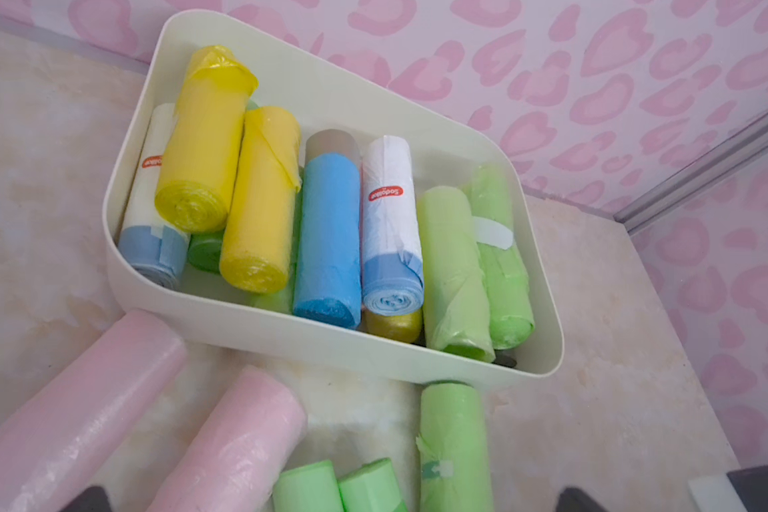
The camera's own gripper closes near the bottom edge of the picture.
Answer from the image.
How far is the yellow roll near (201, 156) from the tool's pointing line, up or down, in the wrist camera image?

Up 13 mm

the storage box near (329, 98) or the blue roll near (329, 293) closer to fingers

The blue roll

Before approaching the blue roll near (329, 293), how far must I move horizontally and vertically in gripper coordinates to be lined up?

Left 1 mm and down 58 mm

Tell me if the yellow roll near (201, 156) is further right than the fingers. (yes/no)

No

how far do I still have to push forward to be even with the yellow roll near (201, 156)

218 mm

